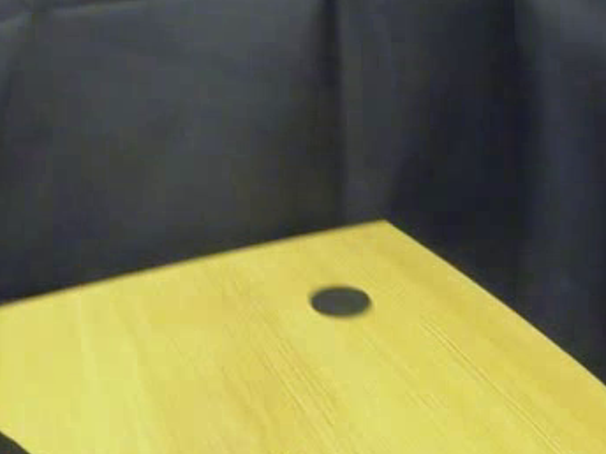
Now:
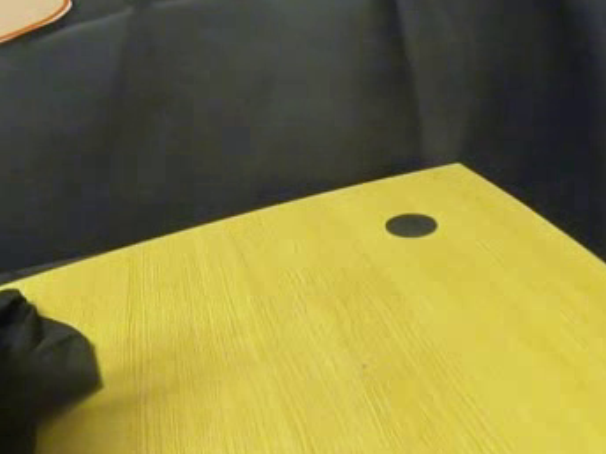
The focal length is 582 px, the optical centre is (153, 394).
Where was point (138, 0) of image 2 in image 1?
[37, 6]
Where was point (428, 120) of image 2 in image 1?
[356, 170]
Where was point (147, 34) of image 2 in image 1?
[42, 47]
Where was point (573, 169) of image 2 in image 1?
[505, 229]
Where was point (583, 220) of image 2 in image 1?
[509, 283]
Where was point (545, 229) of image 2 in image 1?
[501, 305]
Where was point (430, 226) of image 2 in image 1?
[366, 297]
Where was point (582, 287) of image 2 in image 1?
[556, 382]
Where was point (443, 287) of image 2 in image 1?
[393, 382]
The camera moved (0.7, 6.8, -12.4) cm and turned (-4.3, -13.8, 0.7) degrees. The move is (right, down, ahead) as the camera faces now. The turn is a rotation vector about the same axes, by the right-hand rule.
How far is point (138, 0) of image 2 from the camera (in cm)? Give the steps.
Same point in image 1: (37, 6)
Lens distortion: too large to triangulate
Depth by eye ≈ 59.1 cm
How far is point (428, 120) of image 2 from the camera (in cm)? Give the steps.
Same point in image 1: (356, 170)
Lens distortion: too large to triangulate
Depth by eye ≈ 64.8 cm
